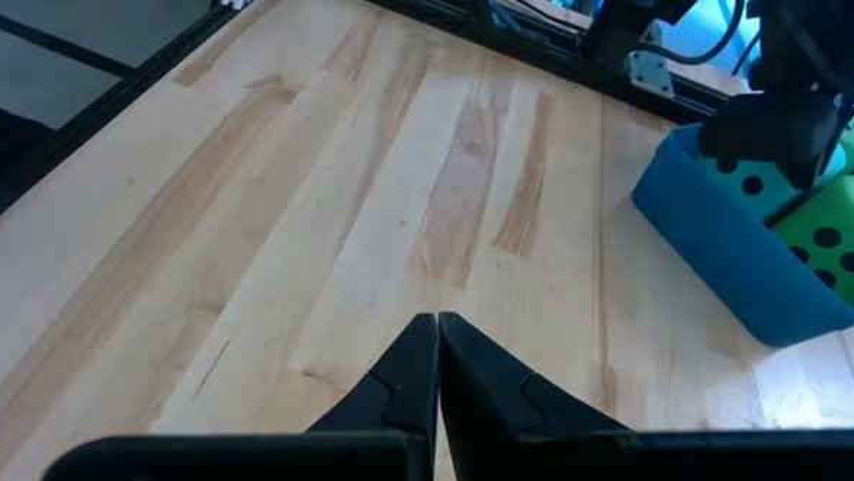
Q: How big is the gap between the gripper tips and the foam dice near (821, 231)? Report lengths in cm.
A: Measured from the fingertips, the foam dice near (821, 231) is 40.4 cm away.
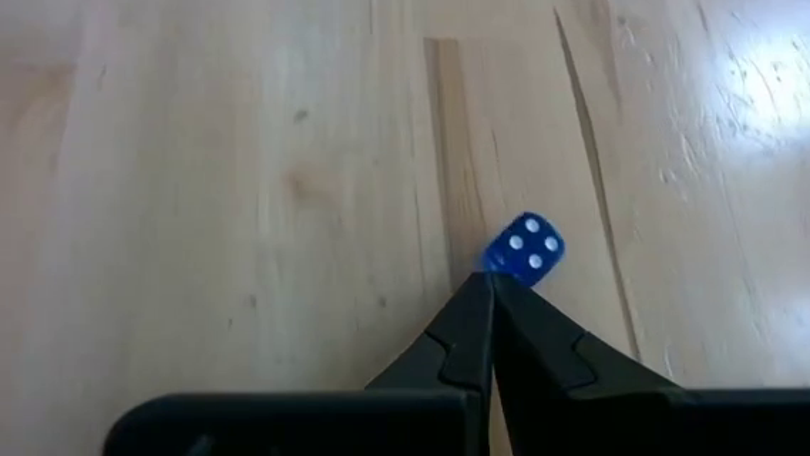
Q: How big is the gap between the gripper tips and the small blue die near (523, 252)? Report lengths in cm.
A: Measured from the fingertips, the small blue die near (523, 252) is 1.3 cm away.
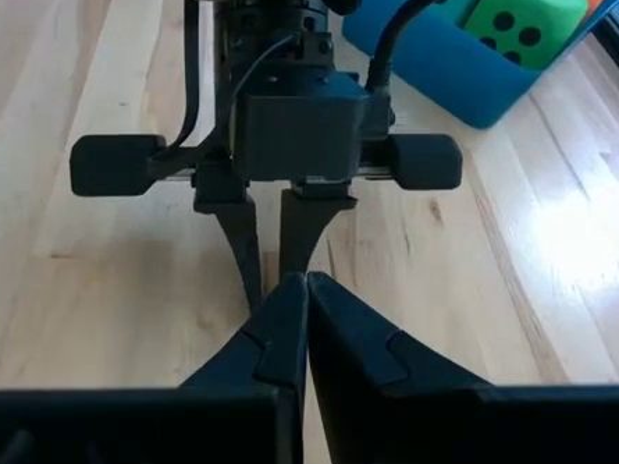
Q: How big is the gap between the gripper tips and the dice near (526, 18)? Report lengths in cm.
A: Measured from the fingertips, the dice near (526, 18) is 38.6 cm away.
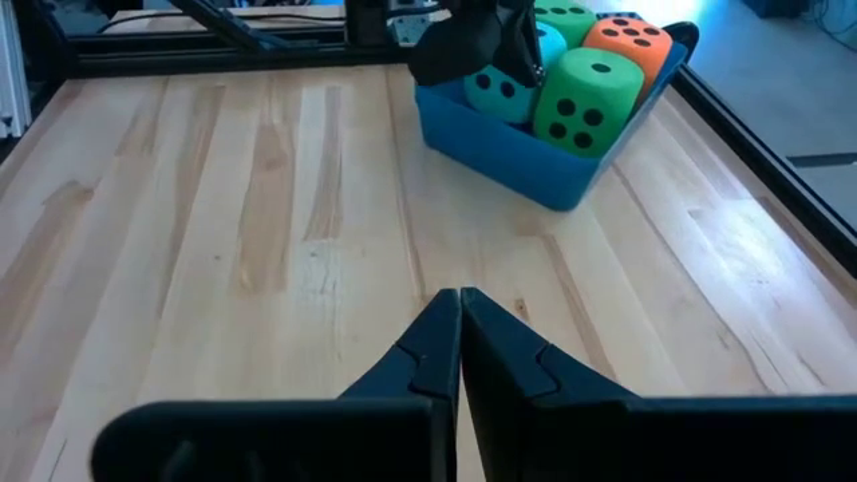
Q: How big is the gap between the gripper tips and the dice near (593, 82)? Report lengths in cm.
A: Measured from the fingertips, the dice near (593, 82) is 33.7 cm away.
